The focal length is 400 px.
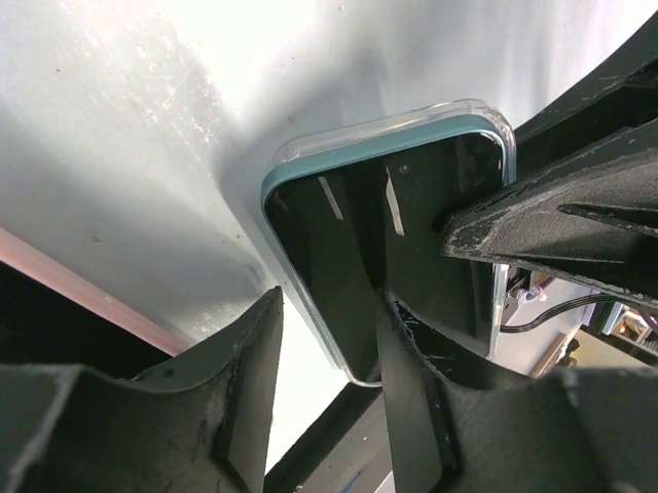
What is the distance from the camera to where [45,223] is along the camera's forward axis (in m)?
0.092

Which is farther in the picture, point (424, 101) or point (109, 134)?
point (424, 101)

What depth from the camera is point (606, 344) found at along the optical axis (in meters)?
3.757

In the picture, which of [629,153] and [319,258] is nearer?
[629,153]

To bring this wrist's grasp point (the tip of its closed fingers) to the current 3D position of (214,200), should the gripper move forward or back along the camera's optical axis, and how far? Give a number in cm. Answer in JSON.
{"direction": "back", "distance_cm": 2.9}

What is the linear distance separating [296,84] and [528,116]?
0.178 metres

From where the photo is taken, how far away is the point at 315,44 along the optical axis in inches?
4.75

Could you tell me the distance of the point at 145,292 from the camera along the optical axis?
0.117m

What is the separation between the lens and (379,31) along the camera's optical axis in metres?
0.135

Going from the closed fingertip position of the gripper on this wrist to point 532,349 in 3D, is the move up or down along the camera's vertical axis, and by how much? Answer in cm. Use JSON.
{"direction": "down", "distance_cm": 12.2}

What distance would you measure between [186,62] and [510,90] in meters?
0.178

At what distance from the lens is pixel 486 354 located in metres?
0.190

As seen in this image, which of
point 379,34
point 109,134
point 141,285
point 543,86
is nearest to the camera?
point 109,134

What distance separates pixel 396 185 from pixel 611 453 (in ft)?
0.301

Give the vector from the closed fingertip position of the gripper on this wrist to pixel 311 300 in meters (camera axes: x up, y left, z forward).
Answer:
(-0.001, 0.006, 0.001)

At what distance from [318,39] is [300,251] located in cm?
6.5

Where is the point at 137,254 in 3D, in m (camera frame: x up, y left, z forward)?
(-0.001, 0.054, 0.110)

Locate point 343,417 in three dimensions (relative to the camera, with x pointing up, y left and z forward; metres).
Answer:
(-0.105, -0.007, 0.250)

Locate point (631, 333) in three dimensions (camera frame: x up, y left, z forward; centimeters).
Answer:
(-76.4, -273.3, 363.1)

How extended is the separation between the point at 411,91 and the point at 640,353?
4544 mm

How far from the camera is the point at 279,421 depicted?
197 millimetres

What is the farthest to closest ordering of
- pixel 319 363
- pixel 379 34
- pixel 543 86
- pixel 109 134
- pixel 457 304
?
pixel 543 86 → pixel 319 363 → pixel 457 304 → pixel 379 34 → pixel 109 134

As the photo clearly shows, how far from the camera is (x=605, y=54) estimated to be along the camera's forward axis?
0.282 meters

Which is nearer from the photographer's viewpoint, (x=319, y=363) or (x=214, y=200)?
(x=214, y=200)

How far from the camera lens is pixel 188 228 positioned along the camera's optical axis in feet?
0.387

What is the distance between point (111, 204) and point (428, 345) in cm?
8.4

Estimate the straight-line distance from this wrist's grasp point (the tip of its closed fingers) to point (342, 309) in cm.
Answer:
1.1
